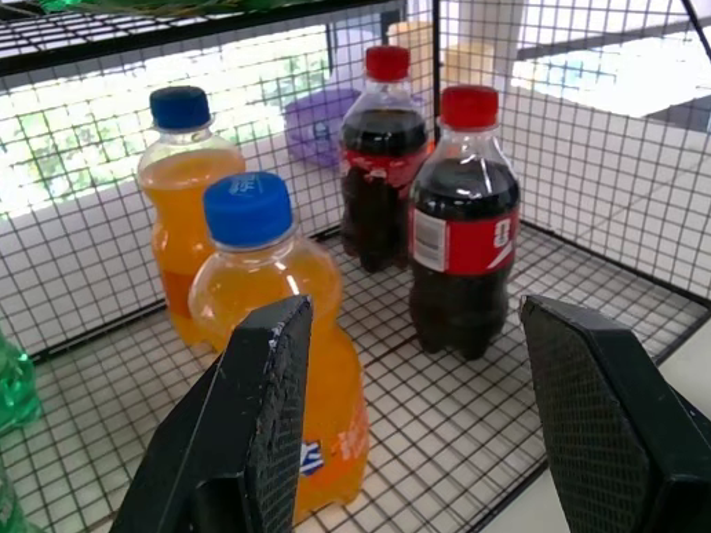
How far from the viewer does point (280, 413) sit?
76 millimetres

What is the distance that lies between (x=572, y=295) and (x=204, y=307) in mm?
274

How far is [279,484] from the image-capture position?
74mm

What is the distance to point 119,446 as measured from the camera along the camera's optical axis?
0.291 metres

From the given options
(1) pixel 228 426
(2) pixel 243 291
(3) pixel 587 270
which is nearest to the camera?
(1) pixel 228 426

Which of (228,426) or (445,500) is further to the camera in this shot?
(445,500)

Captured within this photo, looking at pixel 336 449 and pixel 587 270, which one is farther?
pixel 587 270

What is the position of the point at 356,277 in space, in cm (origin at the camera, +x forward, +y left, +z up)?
(41.2, -0.1, -0.8)

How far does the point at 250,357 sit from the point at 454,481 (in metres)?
0.218

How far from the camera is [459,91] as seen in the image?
11.07 inches

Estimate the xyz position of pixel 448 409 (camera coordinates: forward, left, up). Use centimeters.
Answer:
(30.0, -5.2, -8.0)

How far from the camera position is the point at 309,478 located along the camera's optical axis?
0.740ft

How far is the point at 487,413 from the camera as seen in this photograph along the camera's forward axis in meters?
0.296

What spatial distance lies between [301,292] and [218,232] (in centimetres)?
3.6

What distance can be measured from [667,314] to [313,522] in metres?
0.265

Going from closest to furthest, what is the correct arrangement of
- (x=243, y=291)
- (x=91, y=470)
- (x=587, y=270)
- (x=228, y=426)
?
(x=228, y=426) → (x=243, y=291) → (x=91, y=470) → (x=587, y=270)

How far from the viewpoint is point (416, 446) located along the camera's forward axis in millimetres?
279

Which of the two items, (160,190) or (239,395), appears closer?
(239,395)

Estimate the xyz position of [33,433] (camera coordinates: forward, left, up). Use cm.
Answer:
(30.4, 18.0, -9.4)

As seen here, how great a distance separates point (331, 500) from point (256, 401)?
0.653ft

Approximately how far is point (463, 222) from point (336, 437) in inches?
5.09

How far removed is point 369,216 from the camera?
0.384m

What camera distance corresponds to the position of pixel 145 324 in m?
0.373
